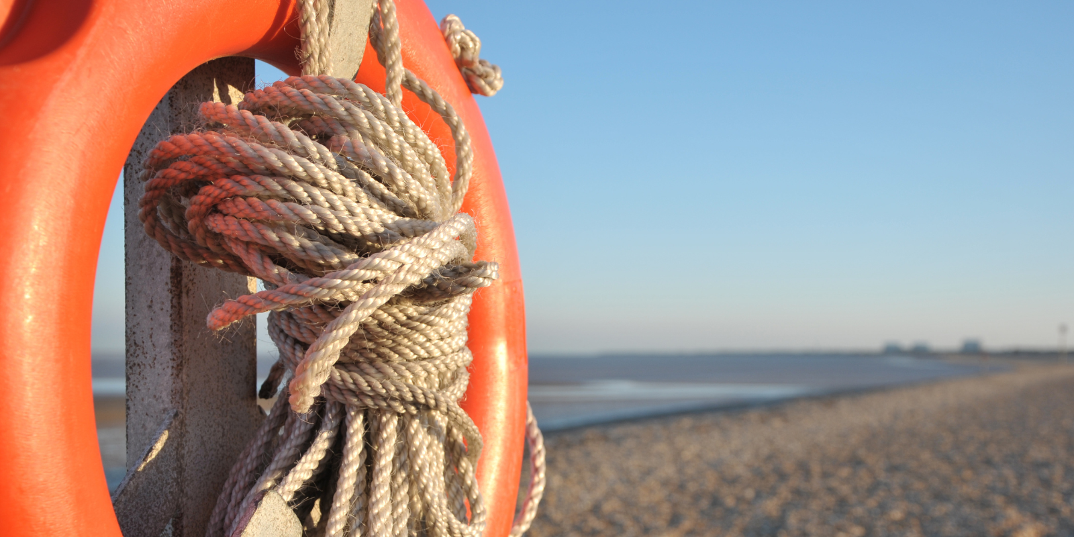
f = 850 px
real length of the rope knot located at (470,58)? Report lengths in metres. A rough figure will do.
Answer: 0.06 m
